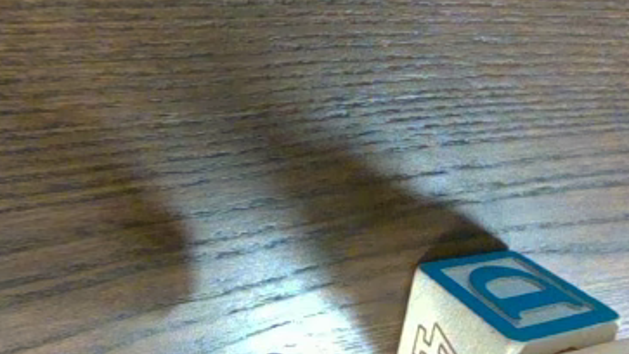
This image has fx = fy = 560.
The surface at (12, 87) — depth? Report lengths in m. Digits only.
0.077
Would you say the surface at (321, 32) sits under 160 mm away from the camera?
Yes
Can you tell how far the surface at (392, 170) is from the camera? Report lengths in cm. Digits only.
11.5
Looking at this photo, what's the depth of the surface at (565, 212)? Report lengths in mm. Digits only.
145
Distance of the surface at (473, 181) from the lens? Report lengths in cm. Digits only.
12.6
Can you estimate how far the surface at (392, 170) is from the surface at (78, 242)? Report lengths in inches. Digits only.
2.4
